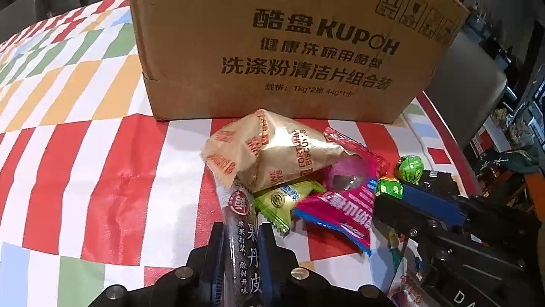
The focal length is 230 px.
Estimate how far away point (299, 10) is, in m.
0.100
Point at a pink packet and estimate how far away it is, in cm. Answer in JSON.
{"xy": [338, 213], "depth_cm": 11.8}
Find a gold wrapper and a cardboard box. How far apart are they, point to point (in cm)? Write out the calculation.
Gold wrapper: at (275, 152), depth ~ 11.0 cm
Cardboard box: at (282, 28), depth ~ 11.1 cm
Difference across the image ~ 7.2 cm
Depth difference = 11.1 - 11.0 = 0.1 cm
Total distance = sqrt(difference across the image**2 + depth difference**2) = sqrt(7.2**2 + 0.1**2) = 7.2 cm
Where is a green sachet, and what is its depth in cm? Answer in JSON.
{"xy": [278, 203], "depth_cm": 12.7}
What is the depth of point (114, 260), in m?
0.115
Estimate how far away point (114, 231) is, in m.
0.124
